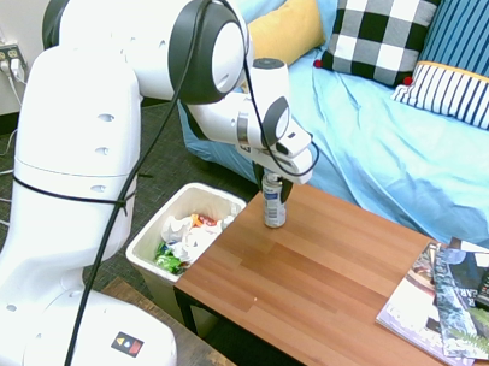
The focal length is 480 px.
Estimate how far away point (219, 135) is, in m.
0.877
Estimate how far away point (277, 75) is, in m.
0.876
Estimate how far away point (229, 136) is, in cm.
87.3
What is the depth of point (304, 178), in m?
1.003
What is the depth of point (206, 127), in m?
0.870
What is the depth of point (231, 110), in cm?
85.3
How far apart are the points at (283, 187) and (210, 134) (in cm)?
25.6
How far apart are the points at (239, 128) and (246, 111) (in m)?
0.033
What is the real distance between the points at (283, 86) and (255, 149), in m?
0.196
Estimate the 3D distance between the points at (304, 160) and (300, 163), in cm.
1.1
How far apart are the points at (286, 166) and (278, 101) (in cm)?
18.2
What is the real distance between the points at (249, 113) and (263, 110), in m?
0.024
